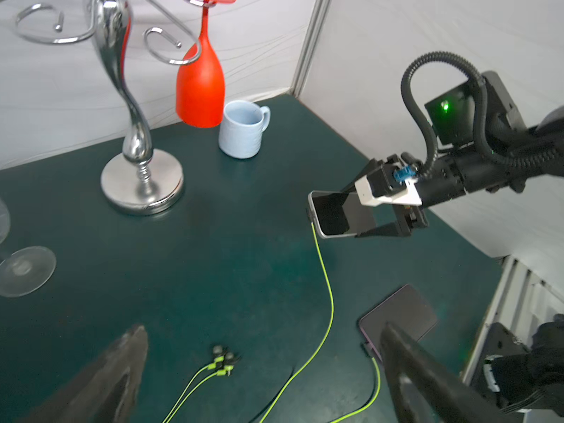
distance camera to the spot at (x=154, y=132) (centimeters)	52.8
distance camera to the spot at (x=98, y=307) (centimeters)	31.5
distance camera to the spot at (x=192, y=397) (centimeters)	29.4
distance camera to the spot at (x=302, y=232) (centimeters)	48.4
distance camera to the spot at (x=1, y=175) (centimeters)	37.1
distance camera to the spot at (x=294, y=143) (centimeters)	64.2
